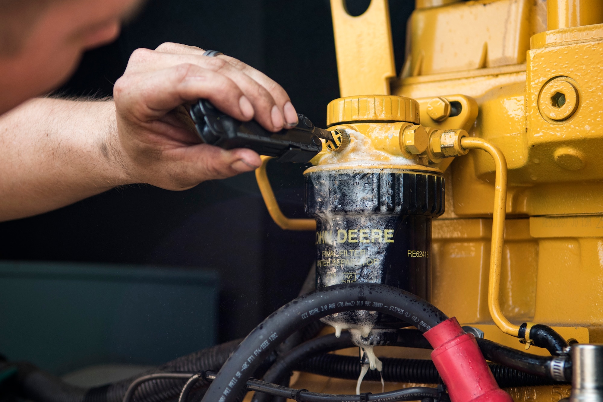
I'm wondering whether the brass fitting at pixel (x=446, y=144) is less wide than 0.032 metres. Write 1 for yes and 0 for no.
1
wondering how long the yellow filter cap is
I need it in m.
approx. 0.065 metres
Give me the range from the camera to the yellow filter cap. I need it in m.
approx. 0.508 metres
how long is the brass fitting at pixel (x=446, y=144) actually, not in the image
I need it in m.
approx. 0.028 metres
